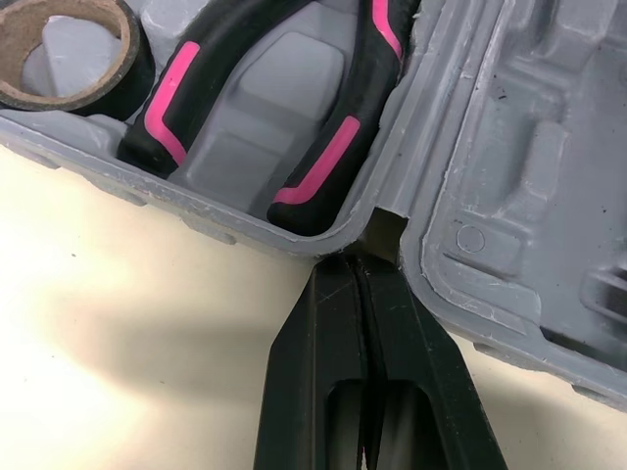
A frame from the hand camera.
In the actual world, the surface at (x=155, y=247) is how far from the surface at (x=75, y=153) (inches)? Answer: It's about 1.1 inches.
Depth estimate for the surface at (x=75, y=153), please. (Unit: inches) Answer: Its depth is about 3.3 inches.
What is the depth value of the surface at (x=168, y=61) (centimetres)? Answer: About 9.9 centimetres.
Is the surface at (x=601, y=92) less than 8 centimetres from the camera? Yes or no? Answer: no
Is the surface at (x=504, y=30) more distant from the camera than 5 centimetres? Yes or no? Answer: yes
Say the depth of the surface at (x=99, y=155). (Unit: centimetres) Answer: It's 8.6 centimetres away.
